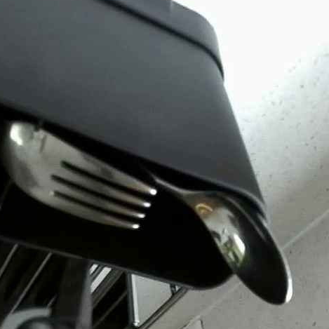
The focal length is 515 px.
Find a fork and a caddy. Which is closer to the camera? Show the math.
Fork: at (81, 177), depth ≈ 16.7 cm
Caddy: at (100, 58), depth ≈ 19.6 cm
Comparison: 16.7 < 19.6
Answer: fork
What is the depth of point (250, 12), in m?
0.34
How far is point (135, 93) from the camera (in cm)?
19.2
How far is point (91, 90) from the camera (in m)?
0.18
